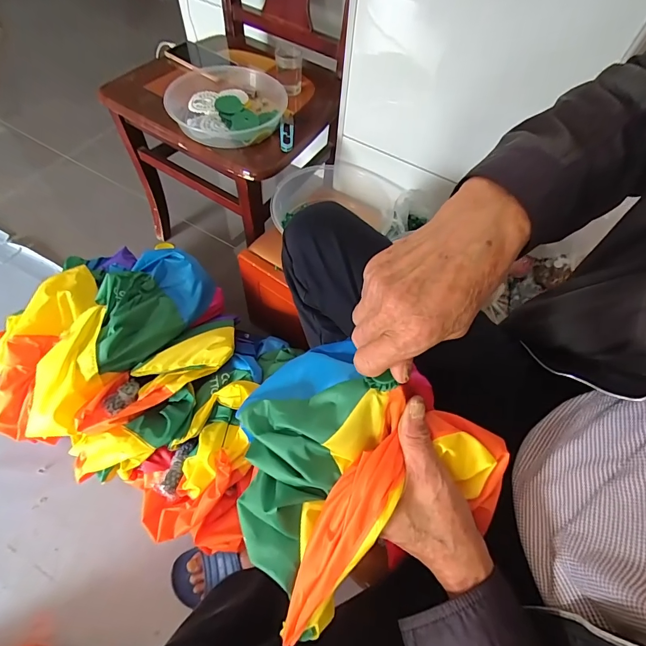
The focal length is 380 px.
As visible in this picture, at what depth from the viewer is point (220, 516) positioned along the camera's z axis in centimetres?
63.1

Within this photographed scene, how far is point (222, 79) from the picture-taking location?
817 mm

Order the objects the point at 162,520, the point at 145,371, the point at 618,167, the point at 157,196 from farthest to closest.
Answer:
the point at 157,196 > the point at 145,371 > the point at 162,520 > the point at 618,167

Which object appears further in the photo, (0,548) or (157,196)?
(157,196)

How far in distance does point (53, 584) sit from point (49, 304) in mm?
527

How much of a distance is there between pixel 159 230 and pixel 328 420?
100.4 centimetres

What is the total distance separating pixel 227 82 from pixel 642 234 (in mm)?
821

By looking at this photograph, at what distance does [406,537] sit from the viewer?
11.13 inches

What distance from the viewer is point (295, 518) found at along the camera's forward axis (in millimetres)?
310

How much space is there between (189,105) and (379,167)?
40.6cm

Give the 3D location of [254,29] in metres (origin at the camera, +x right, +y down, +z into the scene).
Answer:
(-0.166, -0.707, 0.911)

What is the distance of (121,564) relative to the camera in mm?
729

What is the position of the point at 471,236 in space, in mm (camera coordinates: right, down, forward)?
(97, -57, 248)

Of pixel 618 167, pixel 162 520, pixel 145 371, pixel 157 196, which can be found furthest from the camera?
pixel 157 196

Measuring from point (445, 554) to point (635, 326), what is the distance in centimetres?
22.2

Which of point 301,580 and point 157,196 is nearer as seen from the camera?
point 301,580

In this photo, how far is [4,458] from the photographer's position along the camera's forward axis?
80.3 cm

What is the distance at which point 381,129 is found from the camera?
3.853 ft

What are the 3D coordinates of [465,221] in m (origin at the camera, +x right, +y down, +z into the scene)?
(0.095, -0.068, 0.253)

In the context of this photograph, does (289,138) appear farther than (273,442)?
Yes

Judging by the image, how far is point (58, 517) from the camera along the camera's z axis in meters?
0.759

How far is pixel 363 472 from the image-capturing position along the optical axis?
288 mm

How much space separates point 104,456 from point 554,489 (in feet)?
2.126
